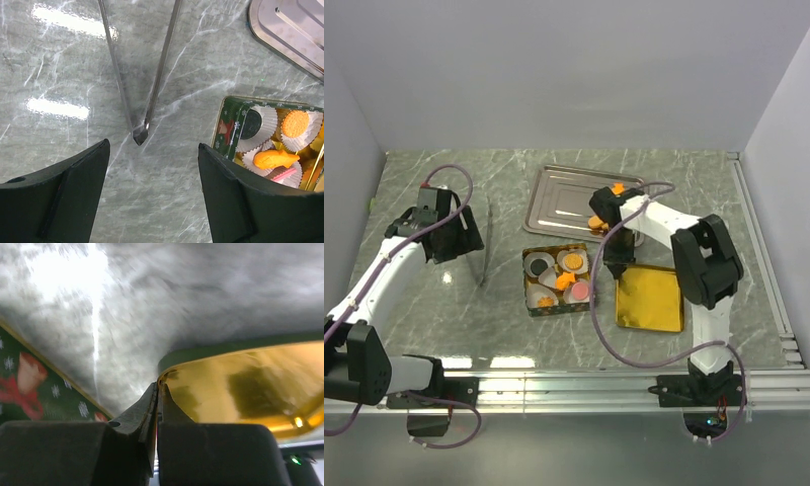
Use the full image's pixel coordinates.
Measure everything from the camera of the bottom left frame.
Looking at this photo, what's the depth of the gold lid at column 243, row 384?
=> 16.1 centimetres
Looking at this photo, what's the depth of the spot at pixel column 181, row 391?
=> 15.7 centimetres
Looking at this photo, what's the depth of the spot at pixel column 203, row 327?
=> 12.2 centimetres
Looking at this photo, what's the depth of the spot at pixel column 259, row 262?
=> 9.3 centimetres
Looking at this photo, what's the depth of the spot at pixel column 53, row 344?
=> 12.4 centimetres
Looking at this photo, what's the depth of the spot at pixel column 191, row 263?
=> 9.2 centimetres
